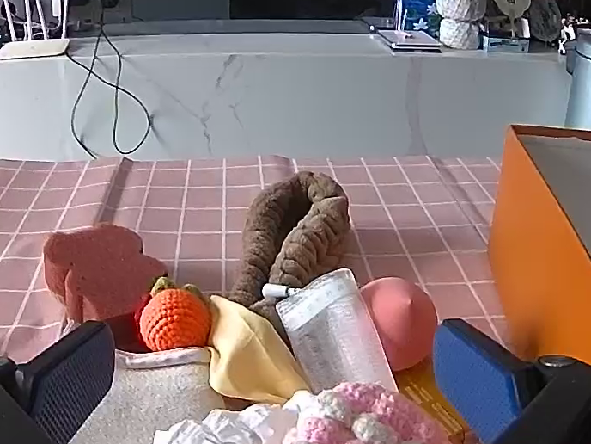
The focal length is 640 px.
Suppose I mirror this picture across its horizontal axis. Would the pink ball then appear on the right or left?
right
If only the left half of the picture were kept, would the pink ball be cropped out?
yes
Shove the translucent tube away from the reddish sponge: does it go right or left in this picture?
right
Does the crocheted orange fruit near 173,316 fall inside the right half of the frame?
no
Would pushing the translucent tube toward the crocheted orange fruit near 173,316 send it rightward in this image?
no
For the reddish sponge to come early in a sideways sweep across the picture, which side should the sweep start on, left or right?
left
